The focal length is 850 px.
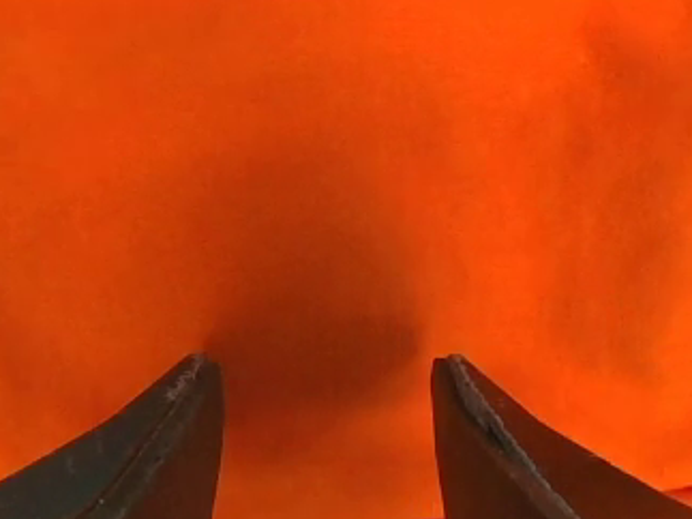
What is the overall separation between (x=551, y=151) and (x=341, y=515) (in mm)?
80

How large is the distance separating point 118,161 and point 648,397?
0.361ft

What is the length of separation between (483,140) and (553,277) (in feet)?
0.102

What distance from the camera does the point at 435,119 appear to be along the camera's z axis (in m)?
0.142

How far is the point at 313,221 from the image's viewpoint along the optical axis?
144mm

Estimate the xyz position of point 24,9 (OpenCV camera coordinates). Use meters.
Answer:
(-0.047, -0.036, 0.121)

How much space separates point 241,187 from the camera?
0.454 feet

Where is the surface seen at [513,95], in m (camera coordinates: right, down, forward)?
(0.028, -0.028, 0.143)

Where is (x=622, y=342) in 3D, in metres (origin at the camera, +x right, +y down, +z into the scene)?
(0.053, 0.016, 0.163)

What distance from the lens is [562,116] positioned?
146mm

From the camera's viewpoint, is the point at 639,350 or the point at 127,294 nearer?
the point at 127,294

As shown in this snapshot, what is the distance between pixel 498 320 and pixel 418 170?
35 millimetres

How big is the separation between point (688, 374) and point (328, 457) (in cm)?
7.2

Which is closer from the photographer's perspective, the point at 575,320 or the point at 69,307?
the point at 69,307

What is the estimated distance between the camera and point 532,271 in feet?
0.516

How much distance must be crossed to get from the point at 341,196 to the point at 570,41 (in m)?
0.046

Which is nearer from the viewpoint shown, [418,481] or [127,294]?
[127,294]

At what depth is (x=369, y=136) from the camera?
14.0 cm

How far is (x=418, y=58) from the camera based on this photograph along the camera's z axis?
0.449 ft

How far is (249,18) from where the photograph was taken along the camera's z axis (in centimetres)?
12.9

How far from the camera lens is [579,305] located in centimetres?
16.0
